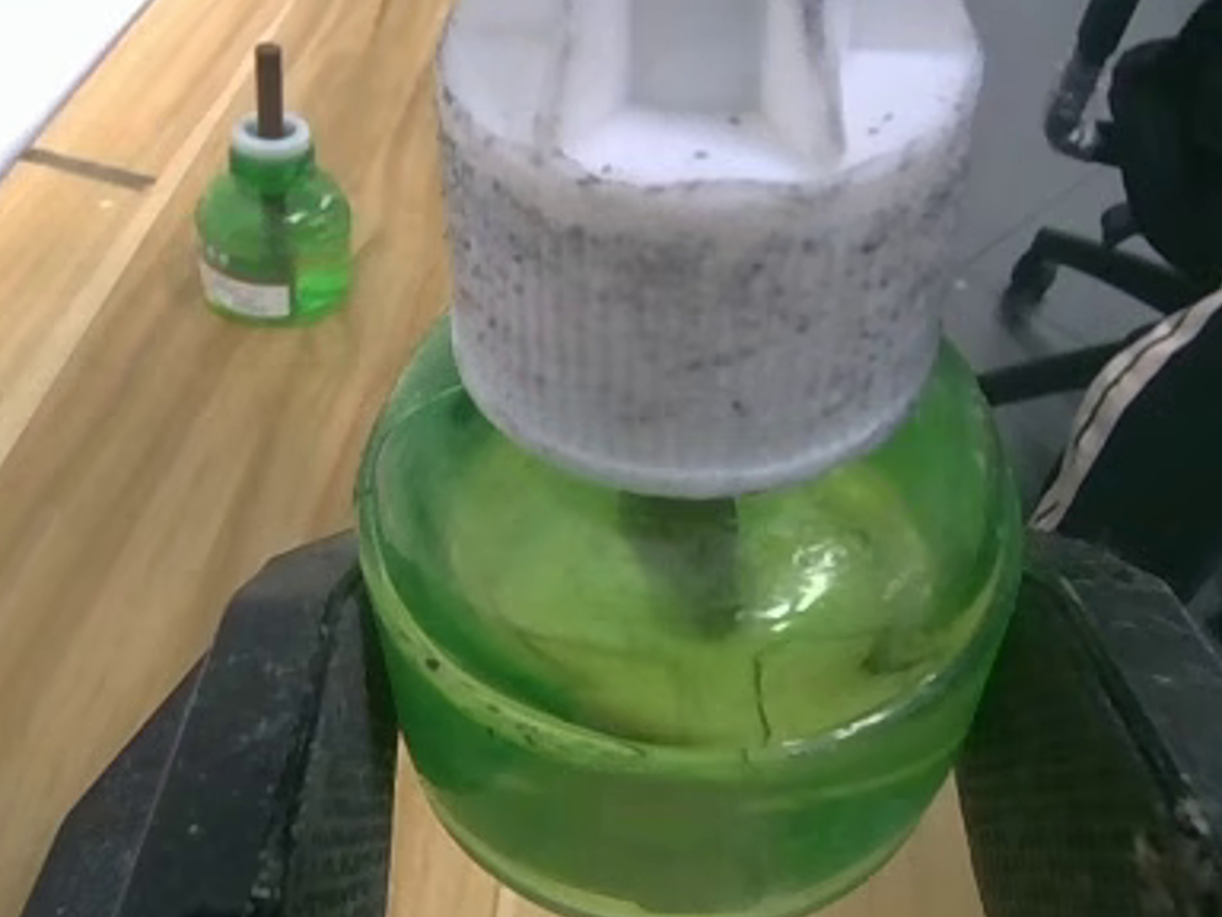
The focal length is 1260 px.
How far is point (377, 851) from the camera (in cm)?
7.7
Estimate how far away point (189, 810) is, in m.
0.062
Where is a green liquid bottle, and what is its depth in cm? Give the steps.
Position in the image: (685, 714)
Edges: (376, 621), (996, 653)
Size in the image = sqrt((996 - 376)**2 + (653 - 621)**2) = 621 px
Real size ~ 3.6 cm
Distance from the camera = focal length * real size / size in the image = 1260 * 3.6 / 621 = 7.3 cm
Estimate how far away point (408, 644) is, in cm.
7.2
